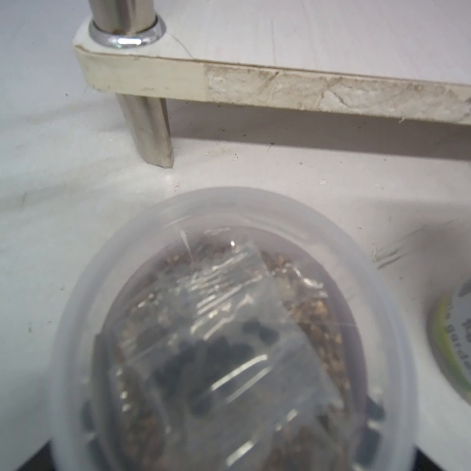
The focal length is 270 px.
Distance between end-effector fingertips and the corner leg?
Approx. 117mm
